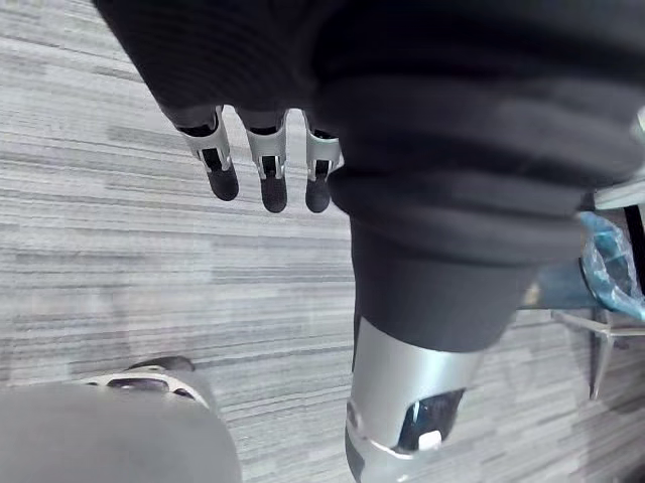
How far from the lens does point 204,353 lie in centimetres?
52.7

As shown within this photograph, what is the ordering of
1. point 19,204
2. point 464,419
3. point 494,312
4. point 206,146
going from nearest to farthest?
1. point 494,312
2. point 206,146
3. point 19,204
4. point 464,419

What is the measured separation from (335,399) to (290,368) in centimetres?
11.5

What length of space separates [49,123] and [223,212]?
29.3 centimetres

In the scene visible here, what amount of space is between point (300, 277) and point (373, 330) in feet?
1.825

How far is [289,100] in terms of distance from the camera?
7.9 cm

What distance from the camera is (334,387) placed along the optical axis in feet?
2.014

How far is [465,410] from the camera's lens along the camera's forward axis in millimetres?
758

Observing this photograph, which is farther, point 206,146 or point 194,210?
point 194,210

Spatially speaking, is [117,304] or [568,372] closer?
[117,304]

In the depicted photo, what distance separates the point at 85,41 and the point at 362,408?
2.422 feet

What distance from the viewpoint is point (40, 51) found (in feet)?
1.621

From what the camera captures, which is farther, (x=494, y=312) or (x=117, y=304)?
(x=117, y=304)

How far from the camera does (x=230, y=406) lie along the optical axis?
53.3cm

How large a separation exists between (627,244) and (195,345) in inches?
40.56

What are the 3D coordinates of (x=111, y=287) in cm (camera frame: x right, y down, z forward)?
(-34.9, 5.8, 48.9)

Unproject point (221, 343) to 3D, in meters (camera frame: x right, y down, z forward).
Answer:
(-0.193, 0.163, 0.540)

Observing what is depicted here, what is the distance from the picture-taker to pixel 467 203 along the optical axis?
0.176 feet

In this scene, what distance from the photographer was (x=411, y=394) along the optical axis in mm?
71

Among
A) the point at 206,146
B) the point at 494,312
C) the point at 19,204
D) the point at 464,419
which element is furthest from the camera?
the point at 464,419

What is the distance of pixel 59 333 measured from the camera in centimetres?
45.6

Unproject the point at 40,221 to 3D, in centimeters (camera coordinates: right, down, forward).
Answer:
(-44.1, -4.5, 46.5)
